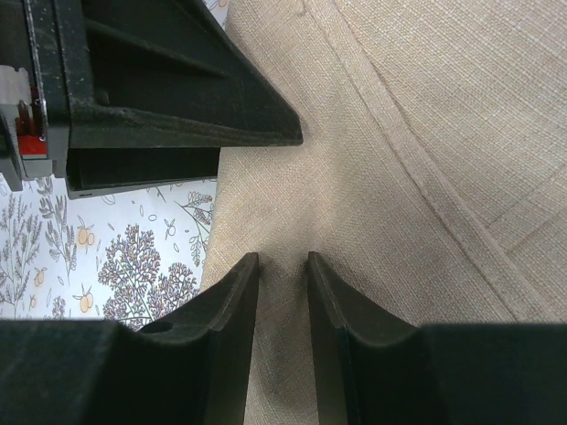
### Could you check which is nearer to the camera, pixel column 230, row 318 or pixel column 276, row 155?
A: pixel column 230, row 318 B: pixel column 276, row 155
A

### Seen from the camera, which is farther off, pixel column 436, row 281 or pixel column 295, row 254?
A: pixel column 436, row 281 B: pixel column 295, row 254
B

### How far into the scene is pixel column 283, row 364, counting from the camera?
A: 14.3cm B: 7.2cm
A

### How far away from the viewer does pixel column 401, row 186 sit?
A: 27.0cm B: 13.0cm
B

